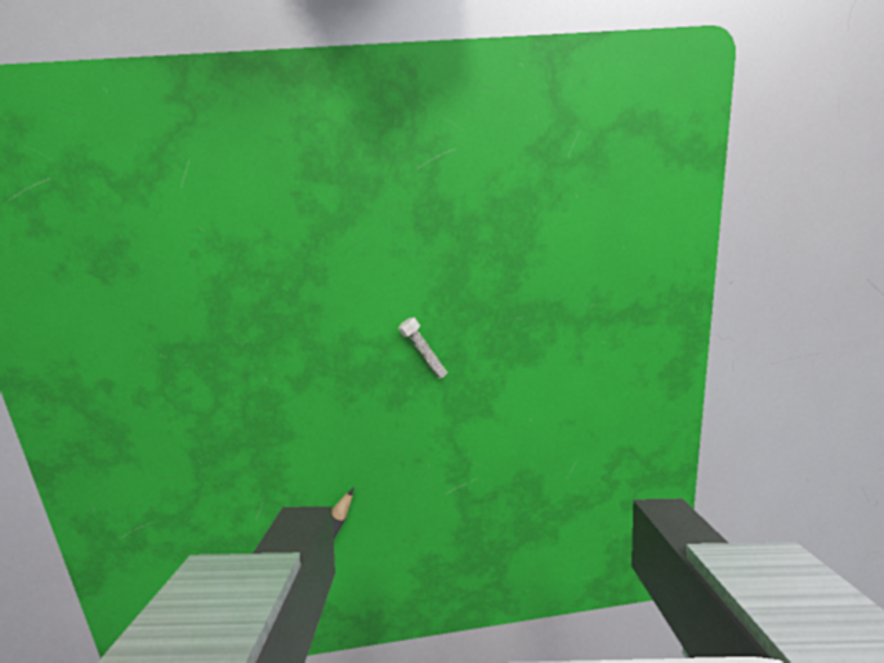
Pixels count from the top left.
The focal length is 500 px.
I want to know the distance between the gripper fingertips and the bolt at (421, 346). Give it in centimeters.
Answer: About 11.1 centimetres from the bolt at (421, 346).
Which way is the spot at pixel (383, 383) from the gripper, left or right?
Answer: It's left for the spot at pixel (383, 383).
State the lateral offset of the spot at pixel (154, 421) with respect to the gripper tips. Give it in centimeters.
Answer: Around 14.7 centimetres left.
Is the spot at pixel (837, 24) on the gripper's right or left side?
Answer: For the spot at pixel (837, 24), it's right.
